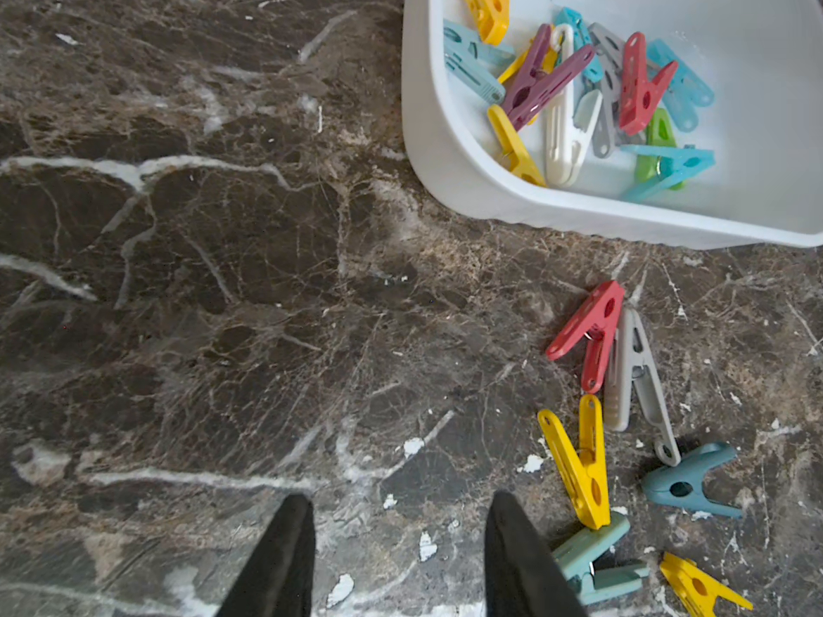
With columns numbered from the right edge, is the column shift that would bring the yellow clothespin located at (696,587) to the centre positive or negative? Answer: positive
To set a cup down as far from the yellow clothespin located at (696,587) as possible, which side of the image should it go on, left or right? Answer: left
Which way should the gripper move sideways to back away from the red peg located at (594,324), right or left, from the camera's view? Answer: left
